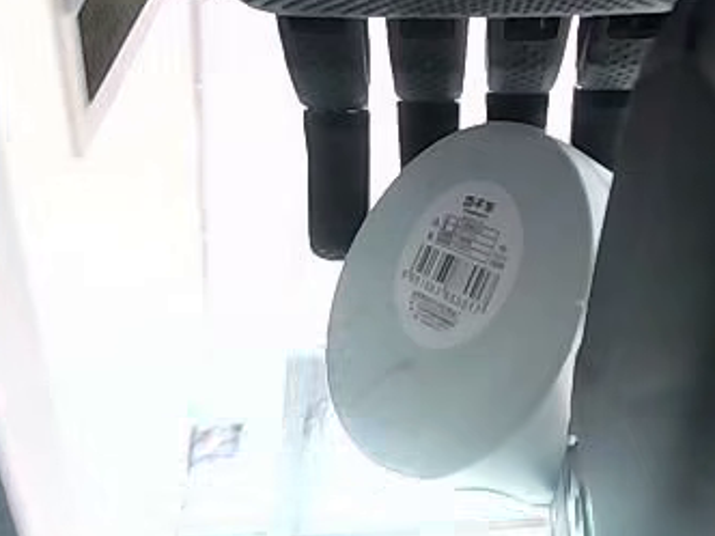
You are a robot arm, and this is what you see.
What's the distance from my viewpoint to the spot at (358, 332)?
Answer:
About 132 millimetres.
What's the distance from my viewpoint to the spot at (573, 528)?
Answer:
About 81 millimetres.
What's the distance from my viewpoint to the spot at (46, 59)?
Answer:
About 378 millimetres.
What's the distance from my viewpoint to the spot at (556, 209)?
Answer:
About 105 millimetres.
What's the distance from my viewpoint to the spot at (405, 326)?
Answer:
About 122 millimetres.
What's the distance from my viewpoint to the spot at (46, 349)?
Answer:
About 436 millimetres.
